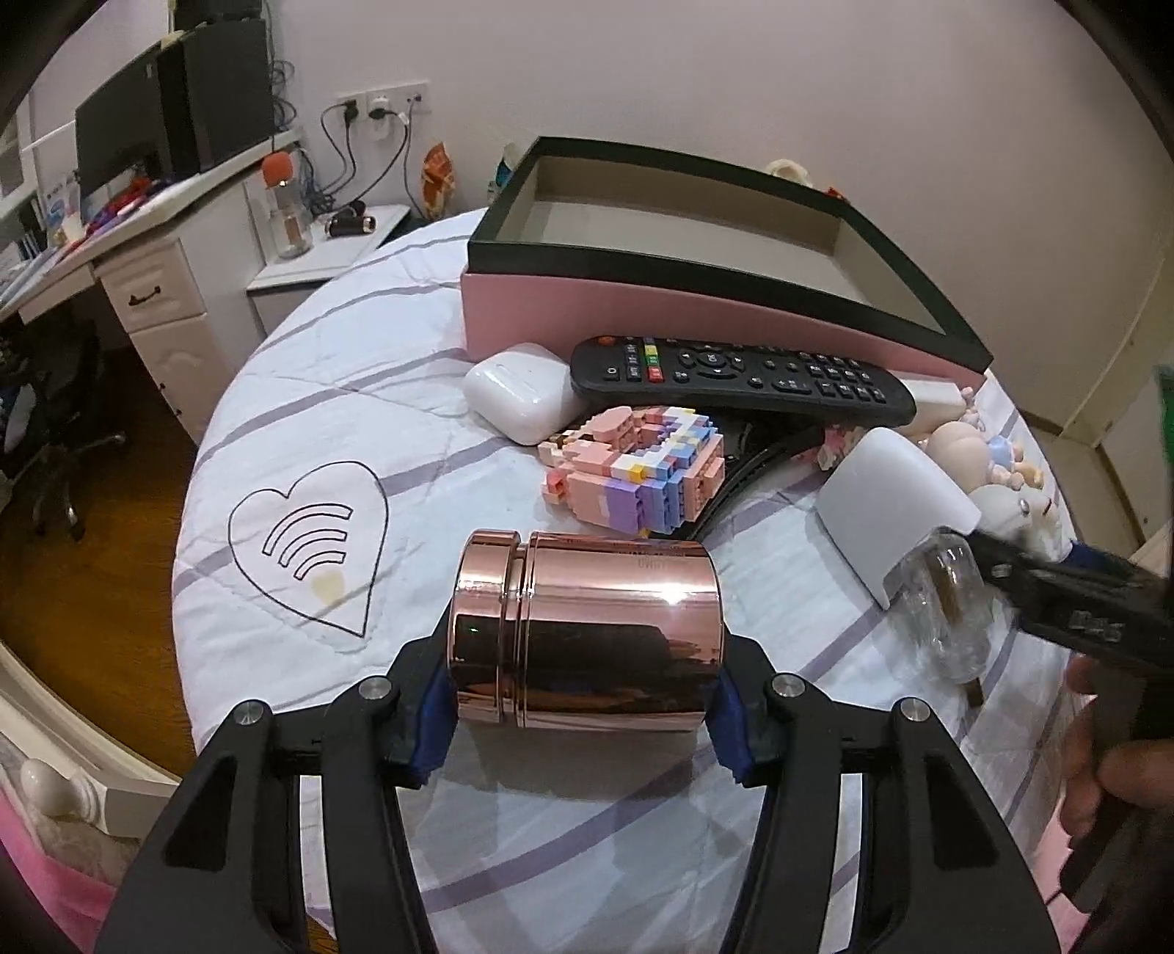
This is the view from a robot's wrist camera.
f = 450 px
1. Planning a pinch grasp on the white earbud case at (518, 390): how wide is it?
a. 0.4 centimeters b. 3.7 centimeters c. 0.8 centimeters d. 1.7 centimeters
b
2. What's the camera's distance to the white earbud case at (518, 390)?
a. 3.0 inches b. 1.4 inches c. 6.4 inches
c
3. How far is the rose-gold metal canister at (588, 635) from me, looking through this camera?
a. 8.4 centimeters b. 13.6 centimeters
a
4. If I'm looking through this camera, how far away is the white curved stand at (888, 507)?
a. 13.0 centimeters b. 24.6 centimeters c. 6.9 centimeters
a
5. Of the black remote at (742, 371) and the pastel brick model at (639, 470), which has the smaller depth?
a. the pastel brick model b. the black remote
a
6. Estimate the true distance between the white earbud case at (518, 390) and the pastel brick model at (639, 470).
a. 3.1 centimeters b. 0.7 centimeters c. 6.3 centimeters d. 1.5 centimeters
c
